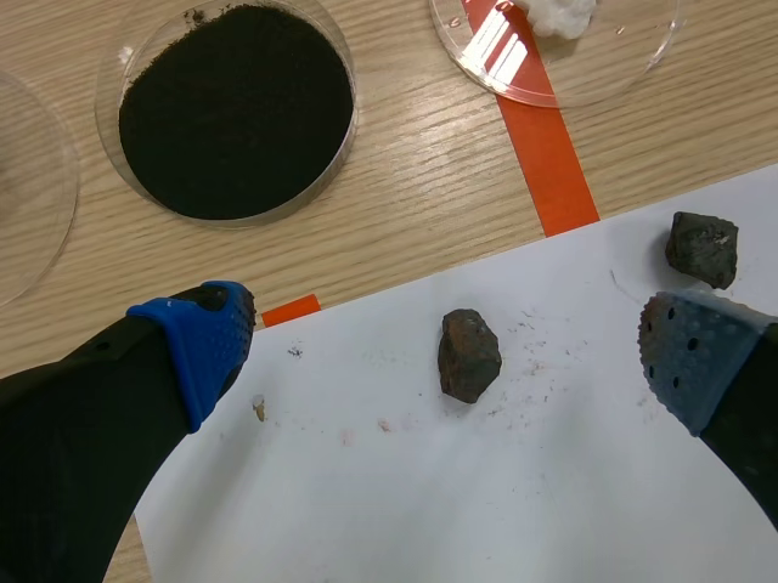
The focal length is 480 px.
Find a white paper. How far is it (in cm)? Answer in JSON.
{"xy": [486, 511], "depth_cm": 15.7}
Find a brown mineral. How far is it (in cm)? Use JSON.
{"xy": [471, 355], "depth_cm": 13.9}
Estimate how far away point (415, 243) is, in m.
0.16
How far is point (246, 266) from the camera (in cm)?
16.3
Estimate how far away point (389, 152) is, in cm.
16.6
